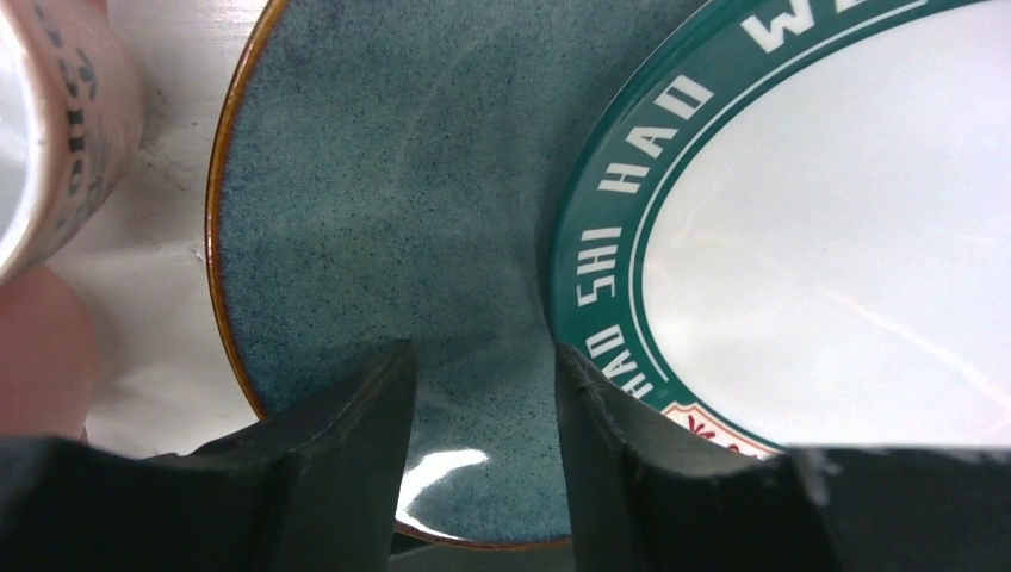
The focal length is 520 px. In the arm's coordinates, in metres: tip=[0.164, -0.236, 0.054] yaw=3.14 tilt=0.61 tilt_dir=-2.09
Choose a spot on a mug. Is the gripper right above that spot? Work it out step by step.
Mug: at (72, 84)
Going straight down, the gripper lands at: (473, 333)
Error right in the image ≈ -0.071 m
Error up in the image ≈ 0.071 m
Image right, in the arm's axes = (cos(yaw), sin(yaw)) = (cos(3.14), sin(3.14)) = (-1.000, 0.002)
Image up, in the arm's axes = (-sin(yaw), cos(yaw)) = (-0.002, -1.000)
Move = error right · image right + error up · image up = -0.071 · (-1.000, 0.002) + 0.071 · (-0.002, -1.000) = (0.071, -0.071) m
Goal = tip + move = (0.164, -0.236) + (0.071, -0.071) = (0.235, -0.307) m
Distance to move = √(0.071² + (-0.071)²) = 0.100 m
Lined up (within 0.02 m)? 0.100 ≥ 0.02, so no
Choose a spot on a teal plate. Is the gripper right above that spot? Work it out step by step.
Teal plate: at (411, 112)
Going straight down, the gripper lands at: (473, 333)
Error right in the image ≈ -0.016 m
Error up in the image ≈ 0.065 m
Image right, in the arm's axes = (cos(yaw), sin(yaw)) = (cos(3.14), sin(3.14)) = (-1.000, 0.002)
Image up, in the arm's axes = (-sin(yaw), cos(yaw)) = (-0.002, -1.000)
Move = error right · image right + error up · image up = -0.016 · (-1.000, 0.002) + 0.065 · (-0.002, -1.000) = (0.016, -0.065) m
Goal = tip + move = (0.164, -0.236) + (0.016, -0.065) = (0.180, -0.301) m
Distance to move = √(0.016² + (-0.065)²) = 0.067 m
Lined up (within 0.02 m)? 0.067 ≥ 0.02, so no
